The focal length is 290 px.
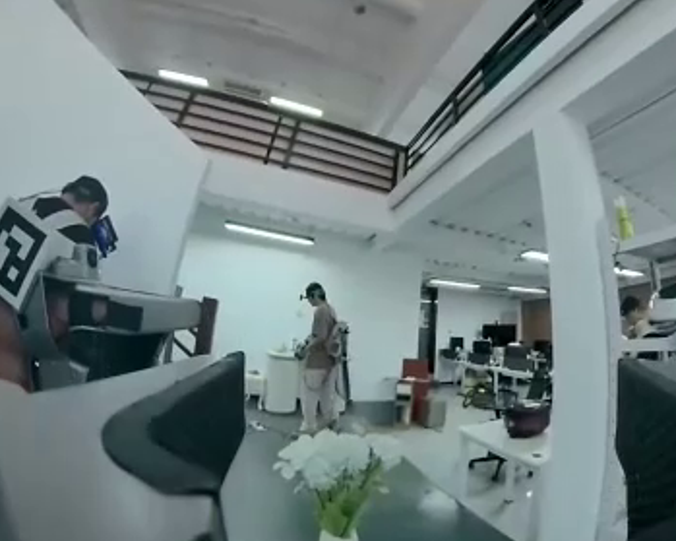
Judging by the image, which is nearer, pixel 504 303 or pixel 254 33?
pixel 254 33

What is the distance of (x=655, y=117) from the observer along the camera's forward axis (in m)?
1.031

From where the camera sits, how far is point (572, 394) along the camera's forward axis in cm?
98.4

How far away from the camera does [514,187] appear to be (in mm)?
2355

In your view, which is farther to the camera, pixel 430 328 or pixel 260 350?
pixel 430 328

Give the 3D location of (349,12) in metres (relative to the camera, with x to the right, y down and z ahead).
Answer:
(-0.073, -4.363, 3.941)

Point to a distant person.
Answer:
[318, 353]

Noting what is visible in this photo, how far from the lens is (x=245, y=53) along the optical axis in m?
5.232

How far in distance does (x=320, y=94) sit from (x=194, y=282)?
4.766 m

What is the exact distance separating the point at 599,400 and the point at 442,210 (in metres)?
2.120

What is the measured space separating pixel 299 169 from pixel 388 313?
2545 mm

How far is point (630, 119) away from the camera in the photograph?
1.153 m

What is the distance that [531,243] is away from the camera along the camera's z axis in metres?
3.660

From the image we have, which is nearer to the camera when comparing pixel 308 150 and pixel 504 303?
pixel 308 150

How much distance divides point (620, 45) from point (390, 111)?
4436 millimetres

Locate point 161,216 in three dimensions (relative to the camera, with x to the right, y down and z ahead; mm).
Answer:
(-969, -262, 1554)

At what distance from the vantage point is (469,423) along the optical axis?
402.7cm

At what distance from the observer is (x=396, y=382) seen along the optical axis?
14.614ft
